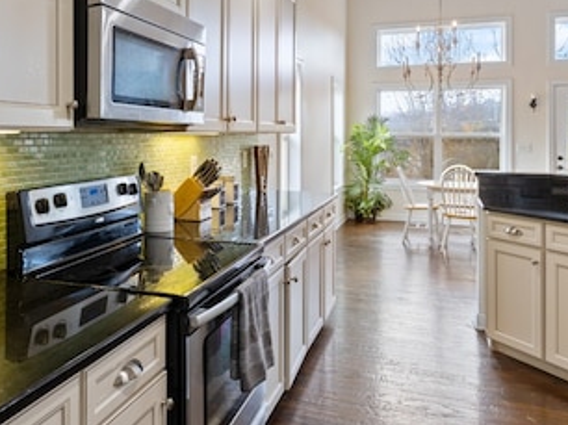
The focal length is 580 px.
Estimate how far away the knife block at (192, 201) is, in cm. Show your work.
Endpoints: (190, 176), (190, 221)
Real size ≈ 21.0 cm
Size in the image = 221 - 176 = 45 px
Distance from the camera = focal length × real size / size in the image = 580 × 21.0 / 45 = 270.7 cm
